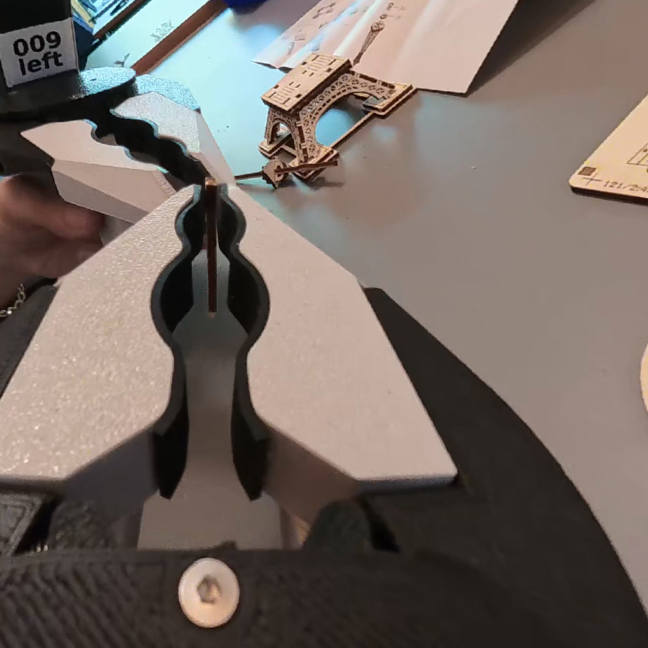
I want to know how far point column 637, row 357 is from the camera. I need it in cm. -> Approximately 16.0 centimetres.
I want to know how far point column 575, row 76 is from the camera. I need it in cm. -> Approximately 24.1 centimetres.
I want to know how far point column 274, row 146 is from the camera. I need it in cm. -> Approximately 33.9 centimetres.
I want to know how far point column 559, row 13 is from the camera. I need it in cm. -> Approximately 27.8 centimetres.
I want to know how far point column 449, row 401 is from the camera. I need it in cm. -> Approximately 8.2 centimetres.
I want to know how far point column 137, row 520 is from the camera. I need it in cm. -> Approximately 20.0 centimetres.
